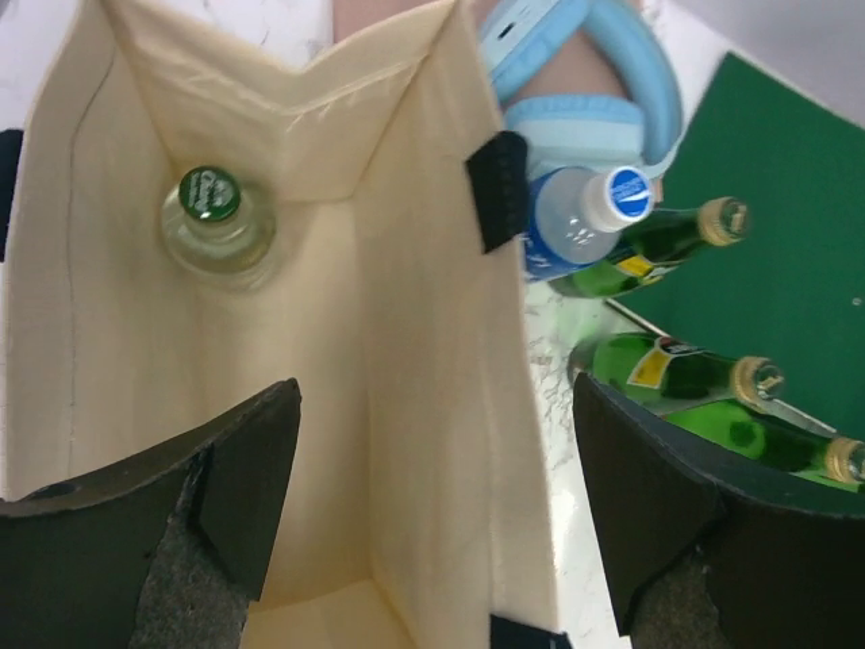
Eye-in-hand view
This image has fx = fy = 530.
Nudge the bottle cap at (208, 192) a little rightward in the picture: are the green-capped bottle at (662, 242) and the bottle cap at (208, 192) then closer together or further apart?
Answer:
closer together
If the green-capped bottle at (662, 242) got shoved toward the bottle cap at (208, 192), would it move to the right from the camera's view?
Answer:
no
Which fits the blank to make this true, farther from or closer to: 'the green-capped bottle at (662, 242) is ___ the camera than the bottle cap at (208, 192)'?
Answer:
farther from
